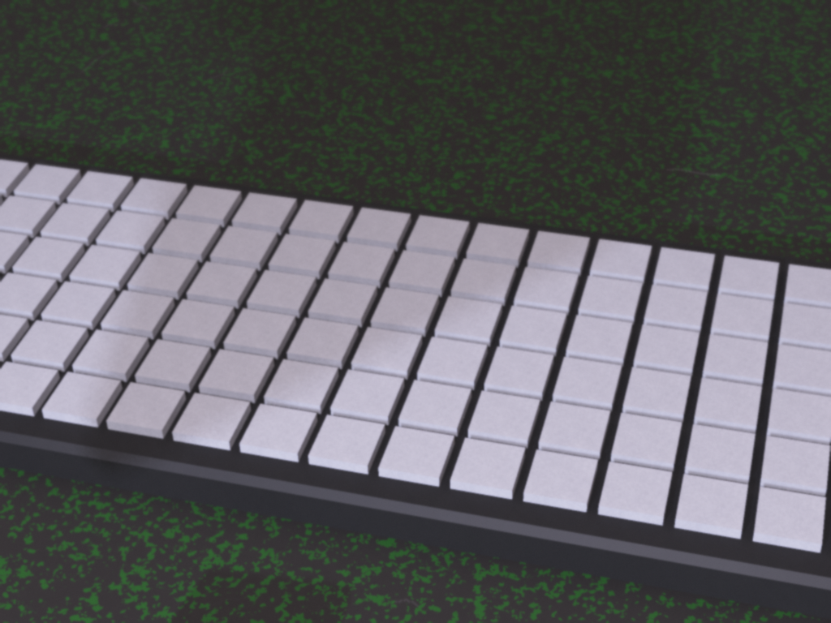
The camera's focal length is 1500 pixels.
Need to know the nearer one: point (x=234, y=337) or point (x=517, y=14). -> Pretty sure it's point (x=234, y=337).
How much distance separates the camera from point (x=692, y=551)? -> 36.4cm or so.
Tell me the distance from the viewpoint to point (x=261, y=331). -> It's about 43.0cm away.
